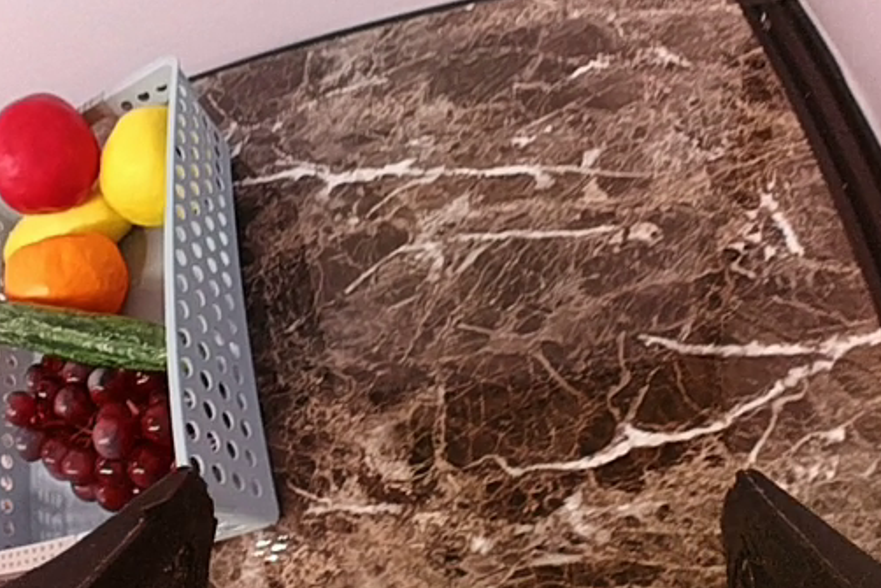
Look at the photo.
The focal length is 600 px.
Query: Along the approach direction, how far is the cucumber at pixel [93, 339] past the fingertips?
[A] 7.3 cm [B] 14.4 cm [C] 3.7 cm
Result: B
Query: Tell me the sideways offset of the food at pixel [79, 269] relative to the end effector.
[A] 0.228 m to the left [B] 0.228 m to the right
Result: A
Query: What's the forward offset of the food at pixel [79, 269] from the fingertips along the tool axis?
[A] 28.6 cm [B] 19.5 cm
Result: B
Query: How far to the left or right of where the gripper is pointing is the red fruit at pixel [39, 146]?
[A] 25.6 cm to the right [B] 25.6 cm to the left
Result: B
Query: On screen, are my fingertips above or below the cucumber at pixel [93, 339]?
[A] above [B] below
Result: B
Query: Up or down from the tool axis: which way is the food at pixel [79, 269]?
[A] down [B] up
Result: A
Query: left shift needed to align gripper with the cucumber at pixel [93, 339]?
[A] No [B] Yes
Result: B
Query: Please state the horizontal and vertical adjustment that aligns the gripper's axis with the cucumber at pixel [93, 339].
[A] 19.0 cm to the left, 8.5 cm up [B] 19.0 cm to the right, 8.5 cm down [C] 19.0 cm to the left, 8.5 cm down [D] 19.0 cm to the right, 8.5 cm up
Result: C
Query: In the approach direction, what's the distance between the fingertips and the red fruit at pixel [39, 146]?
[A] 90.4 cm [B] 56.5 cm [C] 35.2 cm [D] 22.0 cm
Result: D
